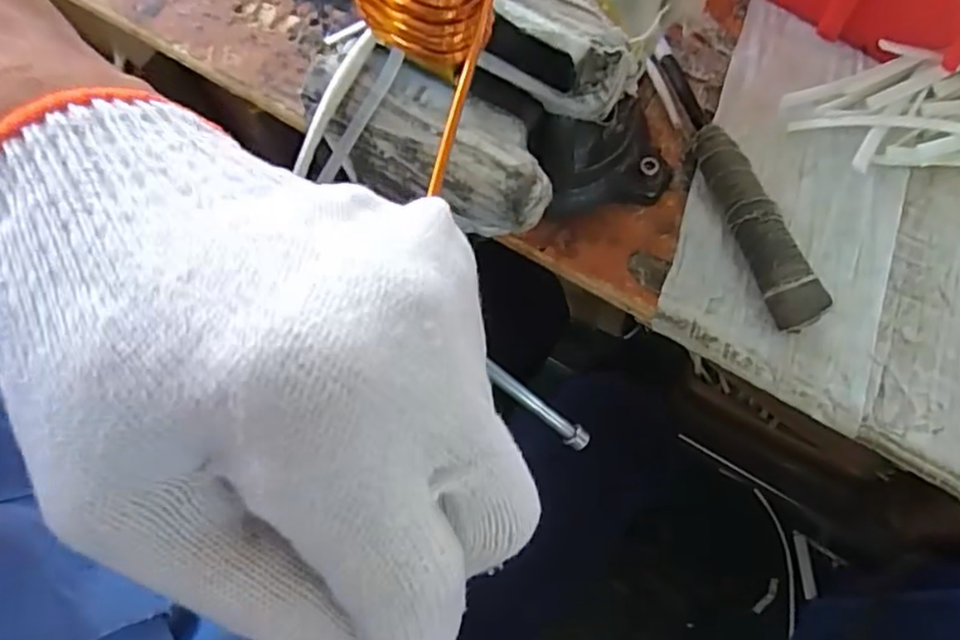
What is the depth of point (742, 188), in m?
0.36
